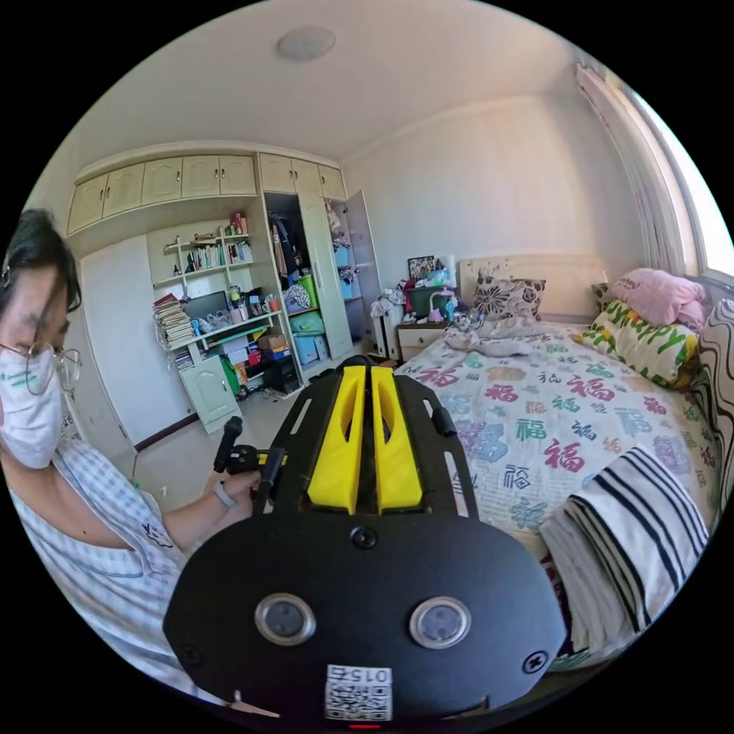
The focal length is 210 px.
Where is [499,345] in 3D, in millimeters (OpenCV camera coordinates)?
(706, -135, 1013)

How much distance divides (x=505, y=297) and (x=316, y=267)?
1.902 metres

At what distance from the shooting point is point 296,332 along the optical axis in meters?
2.251

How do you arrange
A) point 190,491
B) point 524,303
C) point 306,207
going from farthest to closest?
point 306,207 → point 524,303 → point 190,491

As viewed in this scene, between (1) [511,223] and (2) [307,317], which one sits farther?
(2) [307,317]

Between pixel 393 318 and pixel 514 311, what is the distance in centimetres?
112.5

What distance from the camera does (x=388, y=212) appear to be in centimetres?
209.9

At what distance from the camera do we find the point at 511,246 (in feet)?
4.970

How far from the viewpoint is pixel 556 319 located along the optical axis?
1.390 metres

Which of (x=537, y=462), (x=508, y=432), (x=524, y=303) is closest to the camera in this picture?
(x=537, y=462)

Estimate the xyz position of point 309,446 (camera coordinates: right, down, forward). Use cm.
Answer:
(-2.1, 2.7, 7.3)

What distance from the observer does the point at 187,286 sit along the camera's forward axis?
5.263ft

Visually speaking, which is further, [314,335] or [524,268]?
[314,335]

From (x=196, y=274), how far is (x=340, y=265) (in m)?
1.716

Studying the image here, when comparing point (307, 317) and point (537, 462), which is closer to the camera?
point (537, 462)

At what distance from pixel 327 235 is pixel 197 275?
59.22 inches

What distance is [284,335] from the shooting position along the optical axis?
82.25 inches

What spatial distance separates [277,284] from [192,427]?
1.743m

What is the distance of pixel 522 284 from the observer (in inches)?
55.00

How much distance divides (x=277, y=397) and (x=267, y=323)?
2.510 feet

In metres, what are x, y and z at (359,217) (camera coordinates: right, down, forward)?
(-0.094, -1.927, 2.311)

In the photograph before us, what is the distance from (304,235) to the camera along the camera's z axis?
201.1 centimetres

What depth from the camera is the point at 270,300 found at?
77.39 inches
